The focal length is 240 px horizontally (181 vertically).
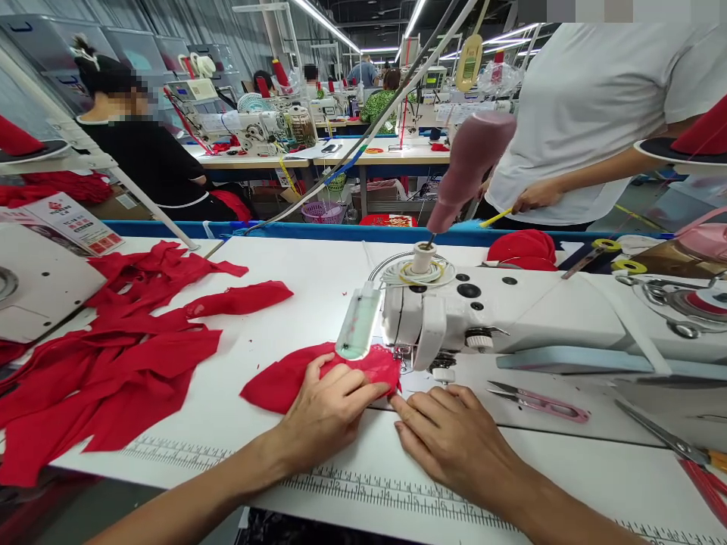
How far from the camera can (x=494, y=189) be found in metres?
0.780

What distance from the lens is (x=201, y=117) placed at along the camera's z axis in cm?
112.9

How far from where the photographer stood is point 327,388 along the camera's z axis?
0.261 m

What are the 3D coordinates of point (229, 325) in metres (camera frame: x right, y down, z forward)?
(-0.227, 0.118, 0.401)

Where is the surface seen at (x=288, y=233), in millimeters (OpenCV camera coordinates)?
(-228, -156, 712)

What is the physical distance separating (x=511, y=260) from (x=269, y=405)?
486 millimetres

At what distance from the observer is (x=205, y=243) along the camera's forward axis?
63.0 centimetres

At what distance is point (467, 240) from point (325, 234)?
0.396 meters

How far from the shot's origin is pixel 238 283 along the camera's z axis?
47.4cm

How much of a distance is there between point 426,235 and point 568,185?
35.5 cm

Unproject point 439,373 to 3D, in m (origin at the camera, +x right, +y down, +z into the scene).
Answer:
(0.067, 0.120, 0.216)

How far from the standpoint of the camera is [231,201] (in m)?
1.321

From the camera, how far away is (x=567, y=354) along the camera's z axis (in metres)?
0.151

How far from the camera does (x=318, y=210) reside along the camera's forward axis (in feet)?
5.485

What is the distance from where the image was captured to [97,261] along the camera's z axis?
0.544 m

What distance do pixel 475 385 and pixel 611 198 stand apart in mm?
760

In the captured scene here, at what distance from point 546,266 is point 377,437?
44.0cm

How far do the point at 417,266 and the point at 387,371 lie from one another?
0.239 m
